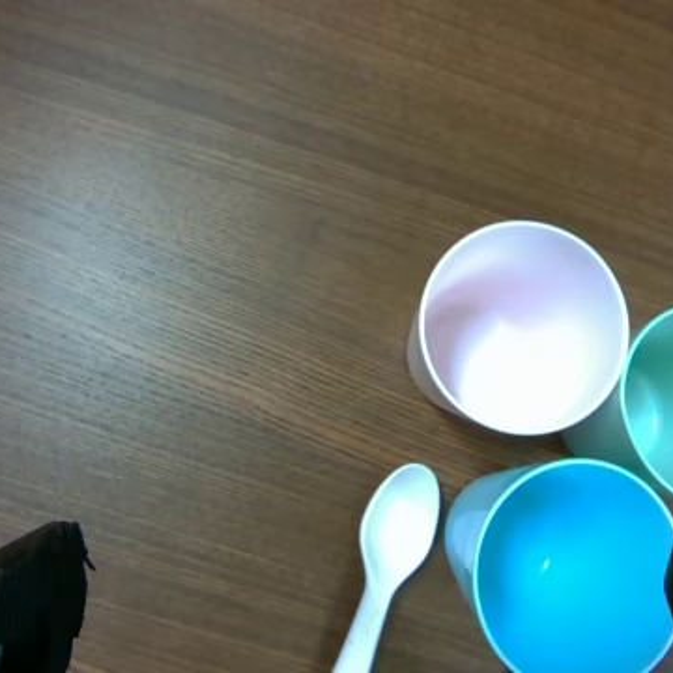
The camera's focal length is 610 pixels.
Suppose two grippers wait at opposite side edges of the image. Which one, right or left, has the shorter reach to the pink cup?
right
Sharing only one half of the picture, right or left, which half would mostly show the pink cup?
right
